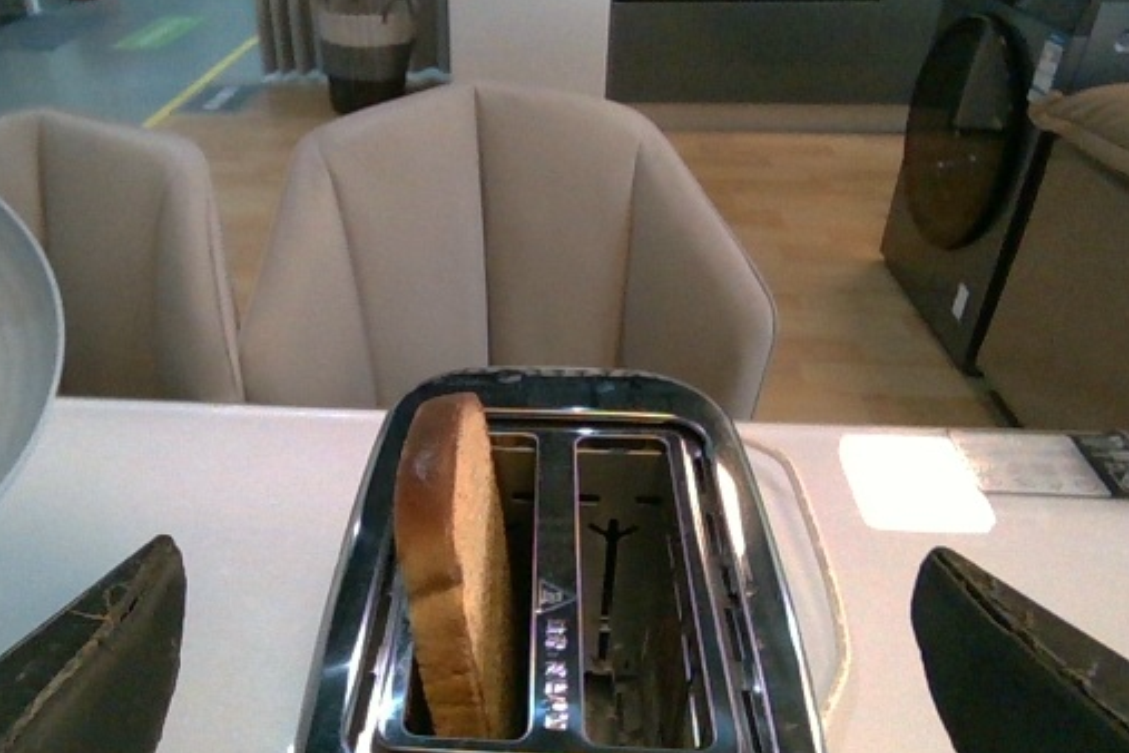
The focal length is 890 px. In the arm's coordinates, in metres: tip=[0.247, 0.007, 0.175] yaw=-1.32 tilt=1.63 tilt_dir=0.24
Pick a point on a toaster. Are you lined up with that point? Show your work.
Toaster: at (776, 725)
Going straight down, the gripper lands: below the image
Error right in the image ≈ 0.077 m
Error up in the image ≈ 0.102 m
Image right, in the arm's axes = (cos(yaw), sin(yaw)) = (cos(-1.32), sin(-1.32)) = (0.248, -0.969)
Image up, in the arm's axes = (-sin(yaw), cos(yaw)) = (0.969, 0.248)
Move = error right × image right + error up × image up = 0.077 × (0.248, -0.969) + 0.102 × (0.969, 0.248) = (0.118, -0.049) m
Goal = tip + move = (0.247, 0.007) + (0.118, -0.049) = (0.365, -0.042) m
Length of the move = √(0.118² + (-0.049)²) = 0.128 m
Lined up (within 0.02 m)? 0.128 ≥ 0.02, so no
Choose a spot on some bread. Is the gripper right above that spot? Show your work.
Bread: at (455, 569)
Going straight down, the gripper lands: below the image
Error right in the image ≈ -0.015 m
Error up in the image ≈ 0.134 m
Image right, in the arm's axes = (cos(yaw), sin(yaw)) = (cos(-1.32), sin(-1.32)) = (0.248, -0.969)
Image up, in the arm's axes = (-sin(yaw), cos(yaw)) = (0.969, 0.248)
Move = error right × image right + error up × image up = -0.015 × (0.248, -0.969) + 0.134 × (0.969, 0.248) = (0.126, 0.048) m
Goal = tip + move = (0.247, 0.007) + (0.126, 0.048) = (0.373, 0.055) m
Length of the move = √(0.126² + 0.048²) = 0.135 m
Lined up (within 0.02 m)? 0.135 ≥ 0.02, so no
